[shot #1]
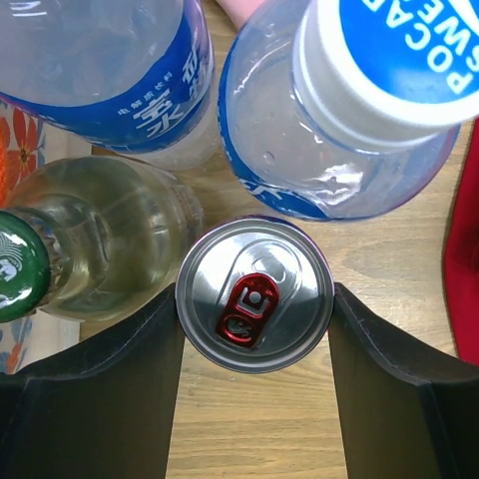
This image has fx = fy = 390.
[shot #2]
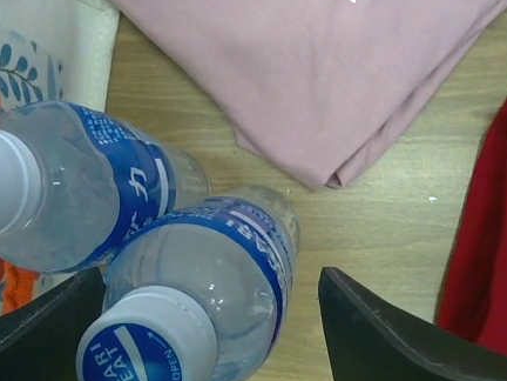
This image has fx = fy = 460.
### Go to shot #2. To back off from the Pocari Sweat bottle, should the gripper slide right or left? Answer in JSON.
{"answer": "right"}

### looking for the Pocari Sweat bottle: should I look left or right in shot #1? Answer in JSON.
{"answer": "right"}

